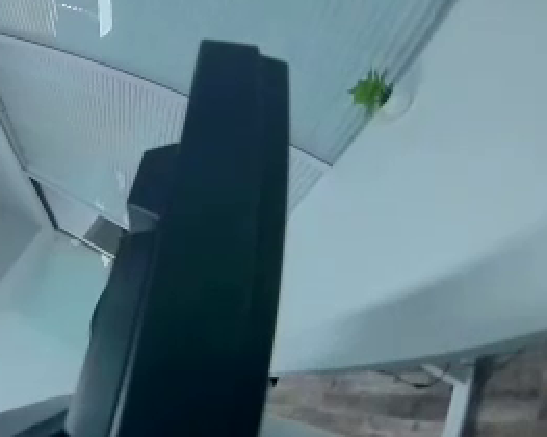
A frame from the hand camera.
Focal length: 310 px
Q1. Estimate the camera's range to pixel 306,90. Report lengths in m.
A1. 0.834

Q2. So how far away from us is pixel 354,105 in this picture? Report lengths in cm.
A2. 83.2

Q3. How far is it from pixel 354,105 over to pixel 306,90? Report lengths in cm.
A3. 12.4

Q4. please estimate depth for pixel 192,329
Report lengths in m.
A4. 0.060

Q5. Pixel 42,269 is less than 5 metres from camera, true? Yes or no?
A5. yes

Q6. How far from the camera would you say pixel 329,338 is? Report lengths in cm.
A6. 49.1

